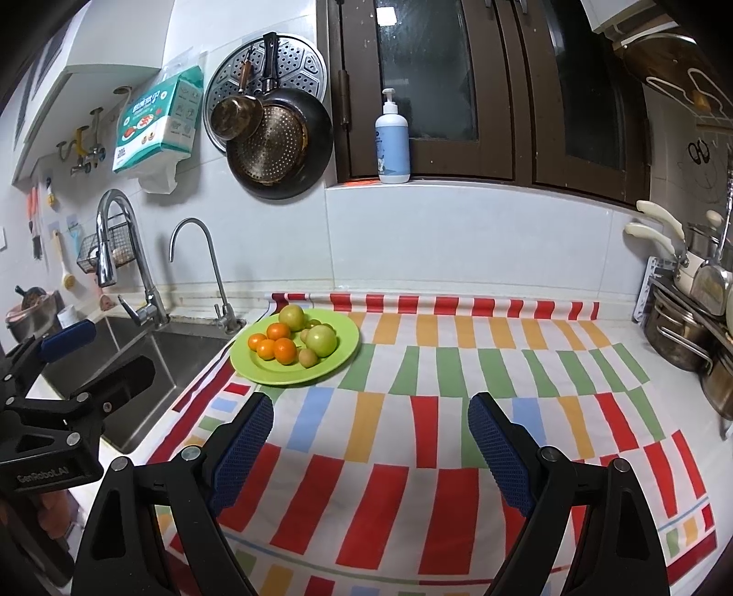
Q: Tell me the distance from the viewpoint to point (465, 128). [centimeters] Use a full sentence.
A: The distance from the camera to point (465, 128) is 44.6 cm.
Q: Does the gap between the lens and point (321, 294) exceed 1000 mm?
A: Nope
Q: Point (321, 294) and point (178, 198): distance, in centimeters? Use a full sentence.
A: Point (178, 198) lies at a distance from point (321, 294) of about 44.6 cm.
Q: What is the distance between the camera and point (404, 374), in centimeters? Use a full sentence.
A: Relative to the camera, point (404, 374) sits at a depth of 39.2 cm.
